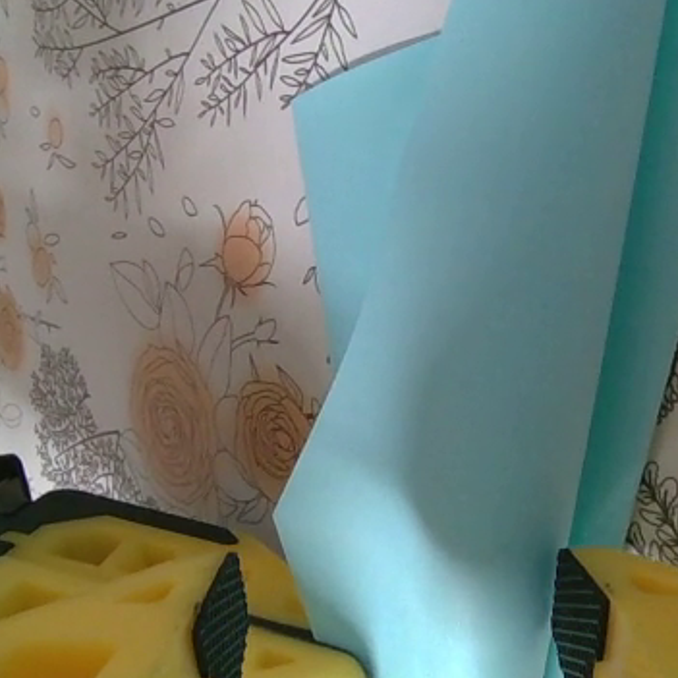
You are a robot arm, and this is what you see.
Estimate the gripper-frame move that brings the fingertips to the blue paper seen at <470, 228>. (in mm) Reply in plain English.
Expressed in the hand's own frame, the displacement to the blue paper seen at <470, 228> is 8 millimeters to the right, 40 millimeters up and 17 millimeters forward.

